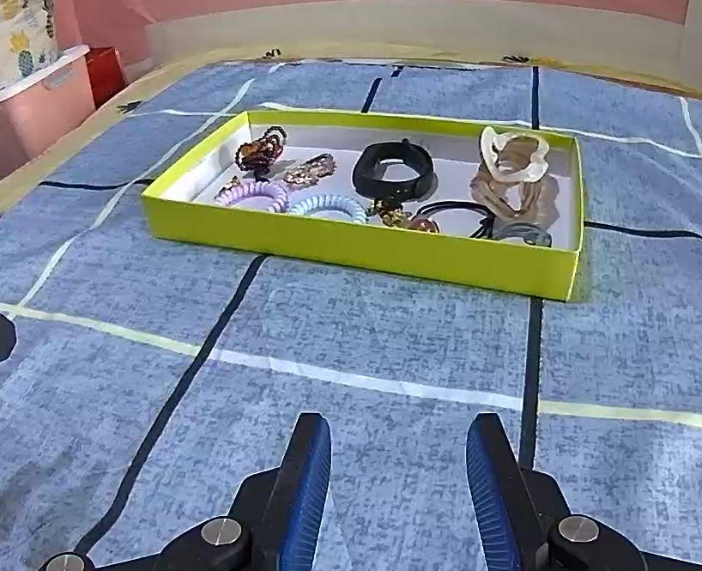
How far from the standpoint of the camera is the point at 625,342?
0.802ft

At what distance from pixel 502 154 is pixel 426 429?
0.665ft

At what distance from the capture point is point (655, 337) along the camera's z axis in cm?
24.3

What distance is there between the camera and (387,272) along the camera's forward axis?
0.299m

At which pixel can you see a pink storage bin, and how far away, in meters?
(12, 118), 1.191 meters

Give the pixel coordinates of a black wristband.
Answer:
(393, 168)

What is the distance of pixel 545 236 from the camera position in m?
0.294

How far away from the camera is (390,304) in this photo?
28.1 centimetres

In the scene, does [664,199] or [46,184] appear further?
[46,184]

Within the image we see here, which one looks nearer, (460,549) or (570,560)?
(570,560)

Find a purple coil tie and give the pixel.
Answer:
(255,190)

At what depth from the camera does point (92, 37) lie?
1.730 metres

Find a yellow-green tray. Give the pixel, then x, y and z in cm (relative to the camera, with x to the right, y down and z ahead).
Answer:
(365, 240), at (0.8, -2.4, 28.8)

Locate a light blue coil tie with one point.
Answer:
[323, 206]

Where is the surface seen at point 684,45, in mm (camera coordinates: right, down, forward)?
(886, -662, 1115)

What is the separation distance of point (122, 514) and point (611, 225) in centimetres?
33.0

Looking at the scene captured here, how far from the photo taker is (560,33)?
4.097 ft

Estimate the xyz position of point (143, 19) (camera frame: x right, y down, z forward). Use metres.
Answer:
(-0.760, -0.951, 1.624)

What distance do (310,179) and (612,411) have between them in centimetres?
26.0

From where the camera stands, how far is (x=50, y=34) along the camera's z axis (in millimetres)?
1266

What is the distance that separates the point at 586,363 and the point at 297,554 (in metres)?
0.200

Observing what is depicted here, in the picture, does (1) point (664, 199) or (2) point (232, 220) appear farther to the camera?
(1) point (664, 199)
